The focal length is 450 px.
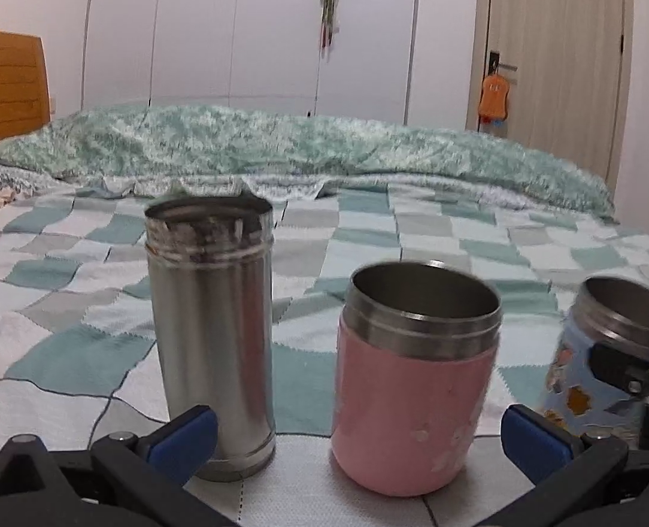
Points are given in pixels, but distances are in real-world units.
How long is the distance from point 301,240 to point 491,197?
51.0 cm

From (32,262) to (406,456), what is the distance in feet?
1.793

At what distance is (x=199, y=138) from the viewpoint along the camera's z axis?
1091 mm

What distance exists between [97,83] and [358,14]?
140.2cm

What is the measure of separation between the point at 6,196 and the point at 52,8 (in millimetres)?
1523

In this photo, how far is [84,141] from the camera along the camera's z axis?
104.9cm

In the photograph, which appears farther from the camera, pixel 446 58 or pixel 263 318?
pixel 446 58

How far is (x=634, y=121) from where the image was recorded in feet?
6.261

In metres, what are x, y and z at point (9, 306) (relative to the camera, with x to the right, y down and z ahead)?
(-0.334, 0.037, 0.386)

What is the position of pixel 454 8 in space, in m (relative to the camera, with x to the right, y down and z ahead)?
(0.604, -1.269, 1.873)

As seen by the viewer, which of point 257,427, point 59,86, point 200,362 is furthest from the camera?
point 59,86

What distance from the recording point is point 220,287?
19.6 centimetres

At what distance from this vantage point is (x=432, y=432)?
0.194m

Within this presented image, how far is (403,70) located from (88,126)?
1.476m

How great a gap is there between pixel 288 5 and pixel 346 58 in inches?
15.69

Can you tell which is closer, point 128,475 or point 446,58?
point 128,475

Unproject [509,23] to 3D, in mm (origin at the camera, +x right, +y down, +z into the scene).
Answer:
(891, -1226, 1872)

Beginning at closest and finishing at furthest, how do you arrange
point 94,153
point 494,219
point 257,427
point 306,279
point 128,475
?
point 128,475
point 257,427
point 306,279
point 494,219
point 94,153

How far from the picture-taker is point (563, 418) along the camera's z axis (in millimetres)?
217

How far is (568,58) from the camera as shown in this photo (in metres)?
1.898

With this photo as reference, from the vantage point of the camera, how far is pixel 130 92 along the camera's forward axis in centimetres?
207.6

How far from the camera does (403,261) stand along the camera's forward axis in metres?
0.244

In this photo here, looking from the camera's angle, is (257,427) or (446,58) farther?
(446,58)
